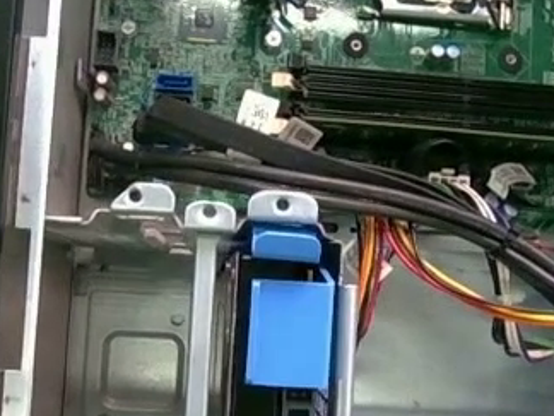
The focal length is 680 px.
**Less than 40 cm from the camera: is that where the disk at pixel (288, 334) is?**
yes

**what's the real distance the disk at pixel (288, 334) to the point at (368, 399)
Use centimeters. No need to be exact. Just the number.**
17

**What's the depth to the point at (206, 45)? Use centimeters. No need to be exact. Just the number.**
31

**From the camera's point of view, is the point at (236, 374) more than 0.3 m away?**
no

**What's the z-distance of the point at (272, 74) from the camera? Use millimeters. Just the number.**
300

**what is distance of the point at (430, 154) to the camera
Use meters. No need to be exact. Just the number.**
0.29

